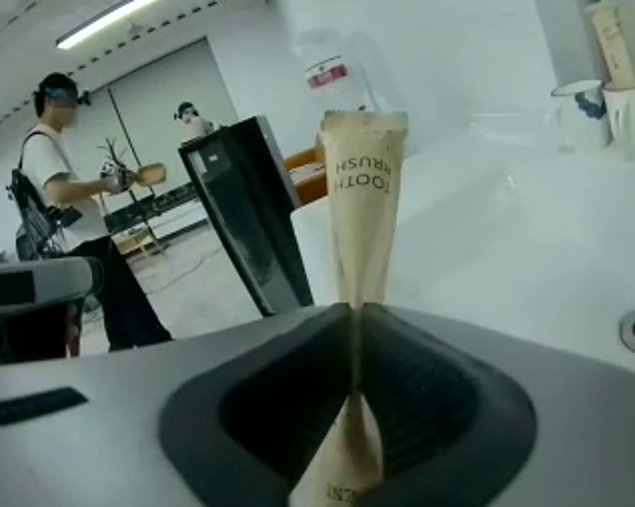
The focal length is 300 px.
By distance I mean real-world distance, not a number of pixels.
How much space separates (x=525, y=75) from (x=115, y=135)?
4.71 m

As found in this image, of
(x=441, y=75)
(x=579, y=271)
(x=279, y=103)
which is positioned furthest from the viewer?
(x=279, y=103)

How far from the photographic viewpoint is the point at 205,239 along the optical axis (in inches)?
142.92

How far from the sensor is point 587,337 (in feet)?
0.92

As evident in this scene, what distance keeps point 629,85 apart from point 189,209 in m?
4.53

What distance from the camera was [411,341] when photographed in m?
0.10

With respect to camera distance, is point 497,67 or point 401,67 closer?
point 497,67

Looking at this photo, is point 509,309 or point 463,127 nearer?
point 509,309

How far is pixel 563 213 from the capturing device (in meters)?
0.36

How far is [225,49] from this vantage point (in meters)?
3.25

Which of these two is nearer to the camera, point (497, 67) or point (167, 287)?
point (497, 67)

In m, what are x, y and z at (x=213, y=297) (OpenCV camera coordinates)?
(-0.770, 0.344, 2.335)

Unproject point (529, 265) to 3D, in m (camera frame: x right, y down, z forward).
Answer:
(0.303, 0.035, 0.389)

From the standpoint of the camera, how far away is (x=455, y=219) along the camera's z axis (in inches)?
17.77

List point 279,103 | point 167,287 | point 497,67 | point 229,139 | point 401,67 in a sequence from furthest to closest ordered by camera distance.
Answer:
point 279,103
point 167,287
point 229,139
point 401,67
point 497,67

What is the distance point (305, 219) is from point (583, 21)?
654 mm

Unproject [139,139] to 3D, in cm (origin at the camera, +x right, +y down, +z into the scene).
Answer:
(-251.9, -140.9, 377.2)

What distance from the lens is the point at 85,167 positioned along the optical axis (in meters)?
3.76

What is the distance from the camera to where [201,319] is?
2.13 metres

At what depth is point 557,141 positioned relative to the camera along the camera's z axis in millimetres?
332

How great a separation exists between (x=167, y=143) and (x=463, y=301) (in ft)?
14.37

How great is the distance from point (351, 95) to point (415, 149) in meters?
0.41

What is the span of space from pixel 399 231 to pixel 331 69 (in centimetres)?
105.6
